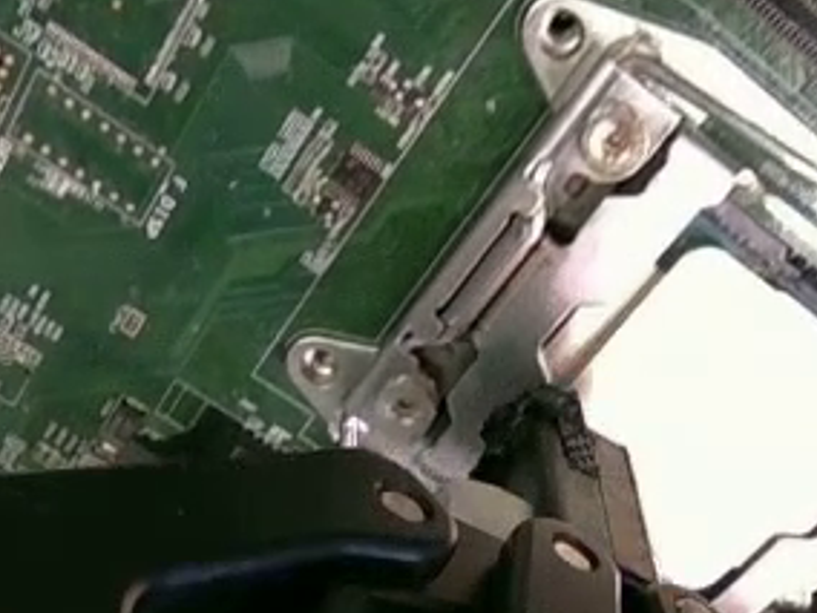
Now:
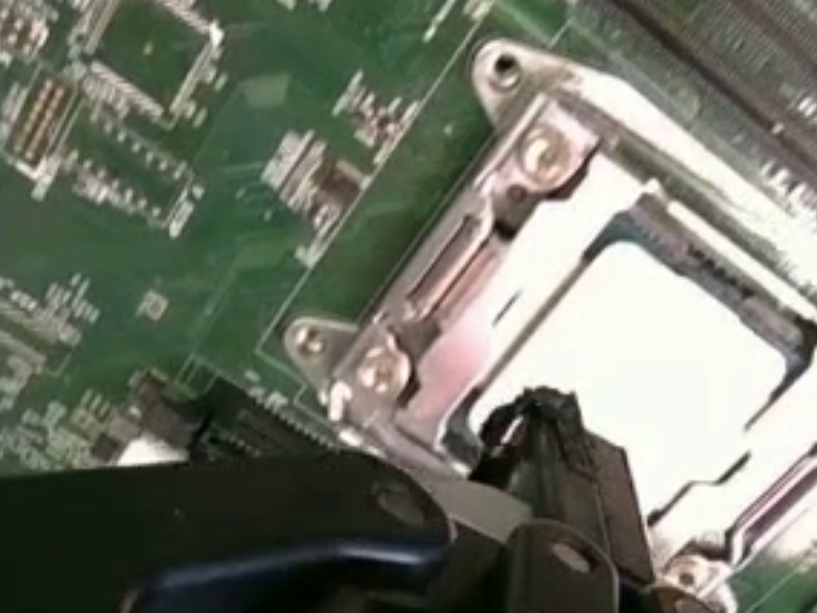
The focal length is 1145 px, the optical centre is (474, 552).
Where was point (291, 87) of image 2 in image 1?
[296, 53]
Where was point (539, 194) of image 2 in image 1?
[604, 186]
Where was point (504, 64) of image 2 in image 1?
[562, 24]
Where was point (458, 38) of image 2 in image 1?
out of view
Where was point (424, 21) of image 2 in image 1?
out of view
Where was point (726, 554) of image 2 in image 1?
out of view
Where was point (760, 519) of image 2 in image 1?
out of view
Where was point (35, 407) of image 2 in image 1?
out of view
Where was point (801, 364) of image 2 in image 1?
out of view
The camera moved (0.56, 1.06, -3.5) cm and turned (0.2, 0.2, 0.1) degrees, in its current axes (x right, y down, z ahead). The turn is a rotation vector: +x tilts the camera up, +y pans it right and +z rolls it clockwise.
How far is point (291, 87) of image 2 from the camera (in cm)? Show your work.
In image 1: (296, 53)
Lens distortion: small
With the camera's turn undone = (296, 53) rotated by (-0.2, -0.2, -0.1) degrees = (291, 58)
Parallax in y = 58 - 87 = -29 px
Pixels from centre = 58 - 552 = -494 px
Depth = (focal length * move down - pixels from centre * move ahead) / parallax = (1145 * 1.06 - (-494) * (-3.5)) / (-29) = (1213.7 - 1729) / (-29) = -515.3 / (-29) = 17.8 cm
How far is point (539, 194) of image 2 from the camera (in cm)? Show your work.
In image 1: (604, 186)
Lens distortion: small
With the camera's turn undone = (604, 186) rotated by (-0.2, -0.2, -0.1) degrees = (599, 190)
Parallax in x = 599 - 539 = 60 px
Pixels from centre = 599 - 474 = 125 px
Depth = (focal length * move right - pixels from centre * move ahead) / parallax = (1145 * 0.56 - 125 * (-3.5)) / 60 = (641.2 - (-437.5)) / 60 = 1078.7 / 60 = 18.0 cm
